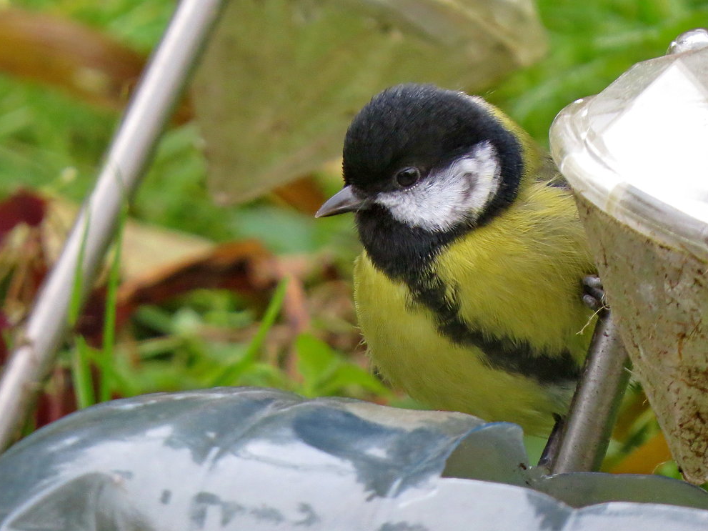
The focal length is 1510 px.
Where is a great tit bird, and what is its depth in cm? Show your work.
Location: (465, 256)
Endpoints: (399, 86), (534, 434)
Apparent size = √((534 − 399)² + (434 − 86)²) = 373 px
True size ≈ 7.3 cm
Distance from the camera = focal length × true size / apparent size = 1510 × 7.3 / 373 = 29.6 cm
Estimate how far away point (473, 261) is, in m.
0.289
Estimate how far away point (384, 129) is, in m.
0.292
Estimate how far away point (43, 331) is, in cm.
31.6
